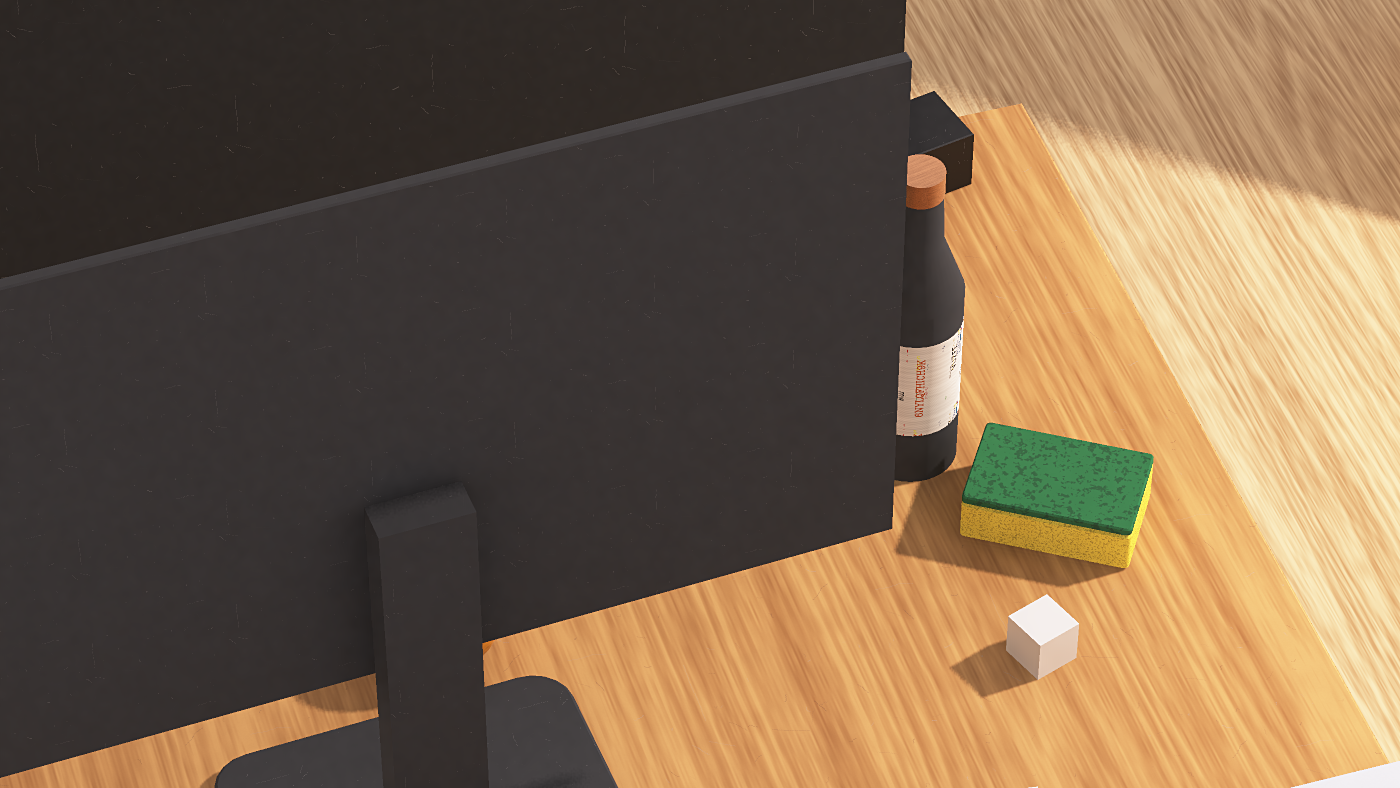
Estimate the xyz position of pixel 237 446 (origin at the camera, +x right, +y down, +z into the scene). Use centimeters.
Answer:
(-24.1, 2.7, 246.5)

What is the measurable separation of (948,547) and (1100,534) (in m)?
0.10

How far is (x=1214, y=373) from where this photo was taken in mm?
4046

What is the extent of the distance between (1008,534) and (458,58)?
0.67 m

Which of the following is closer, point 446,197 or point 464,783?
point 446,197

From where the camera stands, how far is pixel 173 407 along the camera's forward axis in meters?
2.43

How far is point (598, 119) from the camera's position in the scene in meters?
3.44

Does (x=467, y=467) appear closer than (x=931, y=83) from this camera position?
Yes

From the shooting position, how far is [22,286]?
233.6 centimetres

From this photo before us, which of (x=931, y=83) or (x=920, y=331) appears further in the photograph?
(x=931, y=83)

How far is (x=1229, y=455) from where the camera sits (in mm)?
3975

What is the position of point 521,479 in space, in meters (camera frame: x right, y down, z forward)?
(-0.097, 0.046, 2.561)

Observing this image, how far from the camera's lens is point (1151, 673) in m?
2.82

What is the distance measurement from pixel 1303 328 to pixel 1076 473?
48.59 inches

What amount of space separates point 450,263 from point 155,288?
0.520 ft

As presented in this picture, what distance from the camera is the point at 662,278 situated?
8.195ft

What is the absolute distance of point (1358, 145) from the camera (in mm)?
4258
